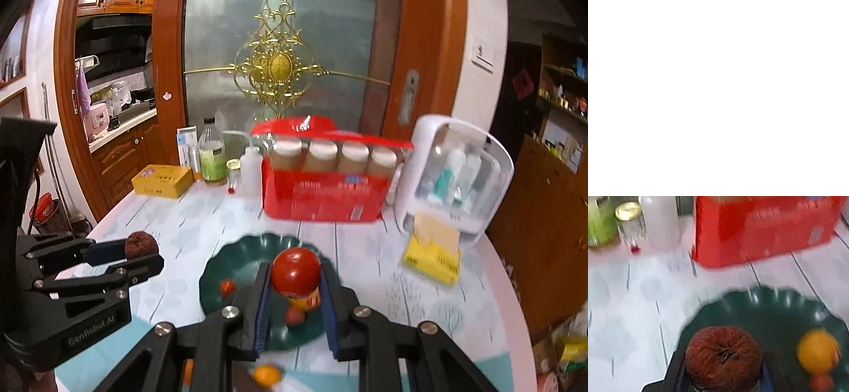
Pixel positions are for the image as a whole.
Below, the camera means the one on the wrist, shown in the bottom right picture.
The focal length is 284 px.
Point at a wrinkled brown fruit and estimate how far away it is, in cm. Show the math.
Location: (724, 363)
Edge pixels: (686, 364), (761, 364)
Size in the image = 761 - 686 = 75 px
Actual size ≈ 3.0 cm
Depth = focal length * actual size / size in the image = 284 * 3.0 / 75 = 11.4 cm
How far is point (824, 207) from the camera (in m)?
0.44
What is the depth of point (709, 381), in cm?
10.4
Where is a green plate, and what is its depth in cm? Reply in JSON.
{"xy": [844, 373], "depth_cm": 33.3}
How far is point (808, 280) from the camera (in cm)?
47.0
